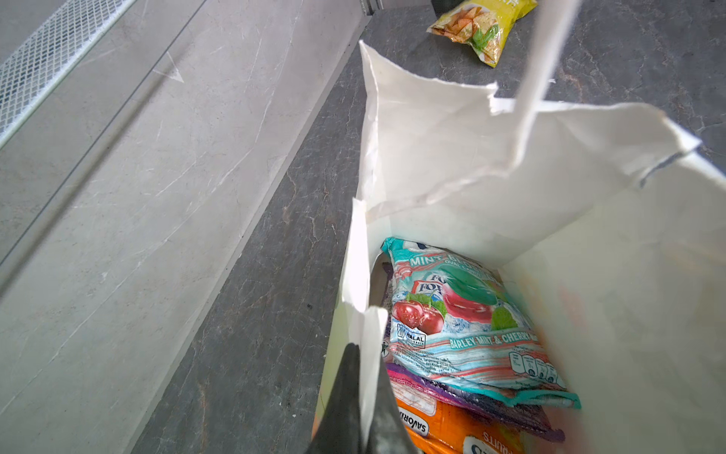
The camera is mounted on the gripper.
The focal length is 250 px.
range to the spot at pixel (361, 426) ... 2.5 in
more distant of the spot at pixel (460, 340) / the spot at pixel (225, 96) ... the spot at pixel (225, 96)
depth of the spot at pixel (97, 80) ... 11.0 in
